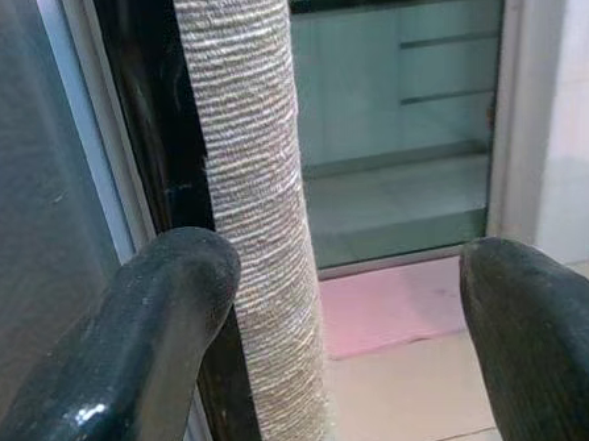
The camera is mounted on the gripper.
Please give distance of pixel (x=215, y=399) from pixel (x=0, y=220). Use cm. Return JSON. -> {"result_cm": 6.2}
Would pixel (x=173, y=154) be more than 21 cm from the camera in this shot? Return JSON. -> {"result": false}
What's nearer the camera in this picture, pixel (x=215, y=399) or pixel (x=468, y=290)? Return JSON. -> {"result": "pixel (x=468, y=290)"}
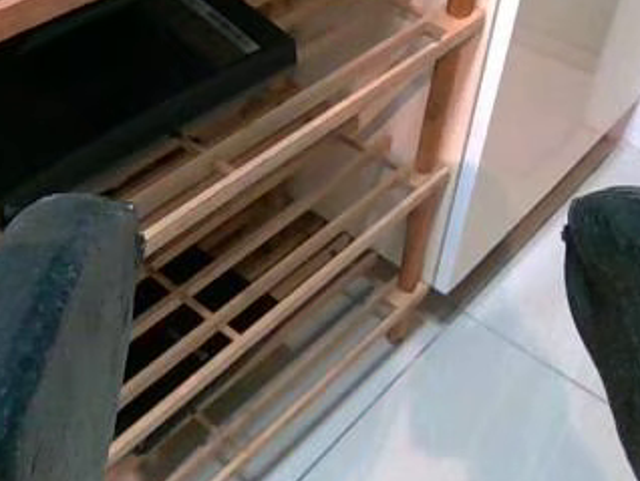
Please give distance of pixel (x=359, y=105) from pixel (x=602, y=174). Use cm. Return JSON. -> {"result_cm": 73.6}
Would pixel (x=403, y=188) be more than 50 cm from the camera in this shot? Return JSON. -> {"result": true}
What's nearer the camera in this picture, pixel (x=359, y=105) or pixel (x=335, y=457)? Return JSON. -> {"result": "pixel (x=359, y=105)"}
